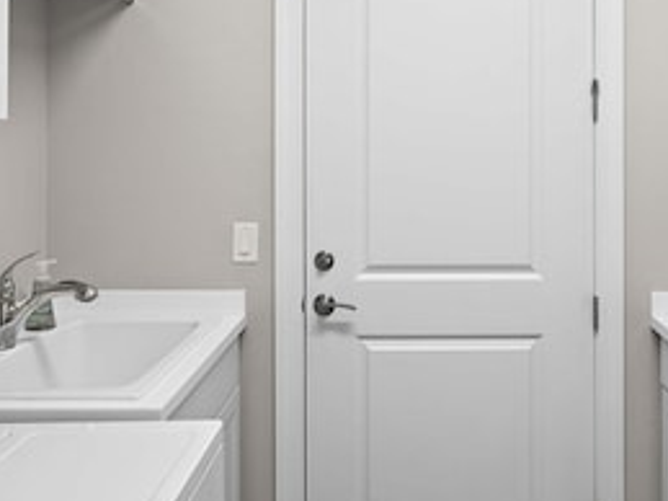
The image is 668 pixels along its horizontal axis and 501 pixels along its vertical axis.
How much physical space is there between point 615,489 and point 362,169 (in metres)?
1.16

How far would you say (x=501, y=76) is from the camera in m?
2.38

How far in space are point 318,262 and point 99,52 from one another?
872 mm

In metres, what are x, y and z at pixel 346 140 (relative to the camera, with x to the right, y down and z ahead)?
(0.04, -0.32, 2.45)

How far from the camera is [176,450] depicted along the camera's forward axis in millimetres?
1460

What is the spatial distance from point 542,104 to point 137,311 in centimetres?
129

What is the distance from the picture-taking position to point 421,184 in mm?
2453

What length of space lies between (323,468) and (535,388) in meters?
0.65

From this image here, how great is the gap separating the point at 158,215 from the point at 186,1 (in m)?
0.62

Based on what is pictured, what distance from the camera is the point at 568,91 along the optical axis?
7.76 feet

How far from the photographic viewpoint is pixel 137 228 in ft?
8.40

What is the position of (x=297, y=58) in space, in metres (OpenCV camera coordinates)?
(-0.10, -0.55, 2.43)

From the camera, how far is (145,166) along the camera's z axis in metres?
2.54

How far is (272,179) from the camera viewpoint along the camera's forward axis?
249 cm

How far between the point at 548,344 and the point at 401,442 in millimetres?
506

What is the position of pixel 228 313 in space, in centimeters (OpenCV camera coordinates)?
(-29, 17, 252)

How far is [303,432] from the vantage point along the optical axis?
2566 mm

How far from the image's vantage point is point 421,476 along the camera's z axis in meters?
2.55
